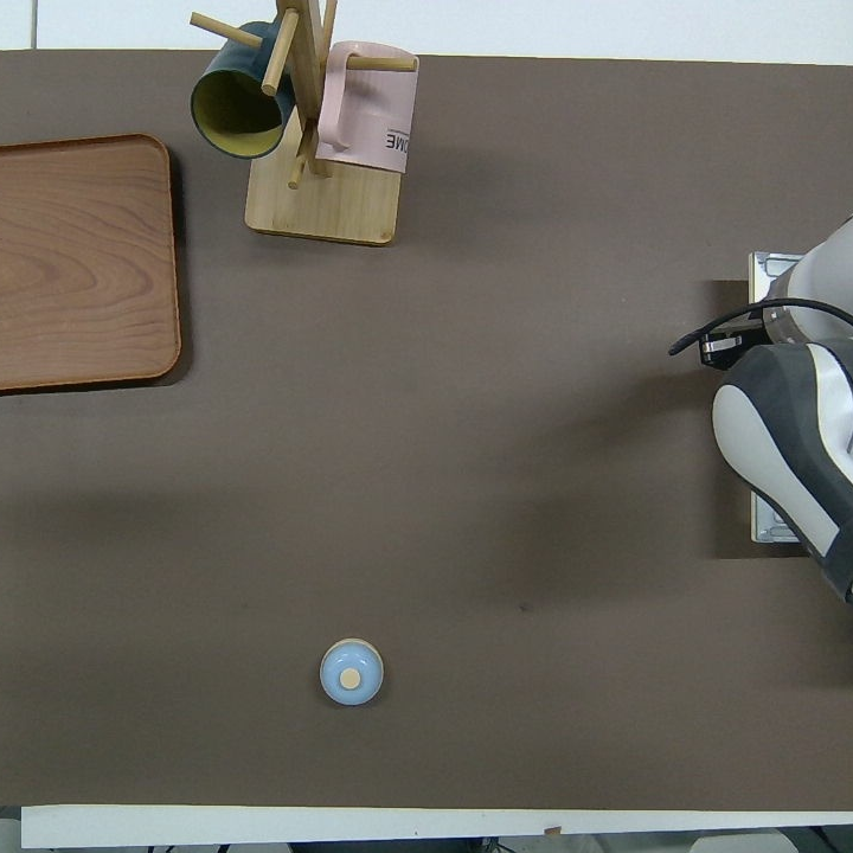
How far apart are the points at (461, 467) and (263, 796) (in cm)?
38.9
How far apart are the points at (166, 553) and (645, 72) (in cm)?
72.9
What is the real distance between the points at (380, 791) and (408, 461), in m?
0.334
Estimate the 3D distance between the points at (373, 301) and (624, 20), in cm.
41.8
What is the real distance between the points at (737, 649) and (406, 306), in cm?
49.5
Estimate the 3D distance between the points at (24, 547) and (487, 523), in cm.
48.0
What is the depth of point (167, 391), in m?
0.853
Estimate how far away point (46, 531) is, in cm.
84.1
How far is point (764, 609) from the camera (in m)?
0.840
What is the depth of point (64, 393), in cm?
85.2
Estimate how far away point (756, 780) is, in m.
0.817
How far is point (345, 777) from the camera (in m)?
0.818
